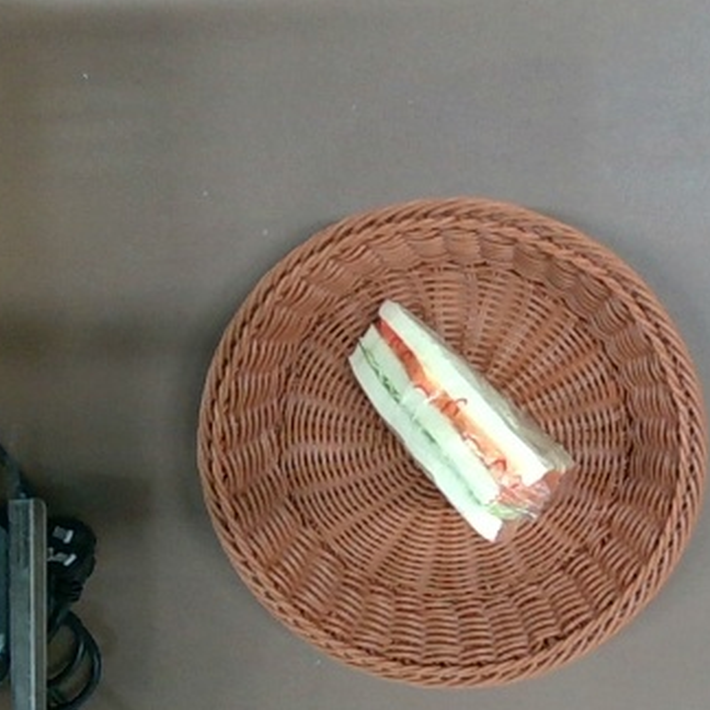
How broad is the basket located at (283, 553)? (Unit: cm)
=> 29.3 cm or so.
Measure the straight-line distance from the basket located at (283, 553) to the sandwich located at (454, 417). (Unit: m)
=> It comes to 0.164 m.
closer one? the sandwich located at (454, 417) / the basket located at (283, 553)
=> That's the sandwich.
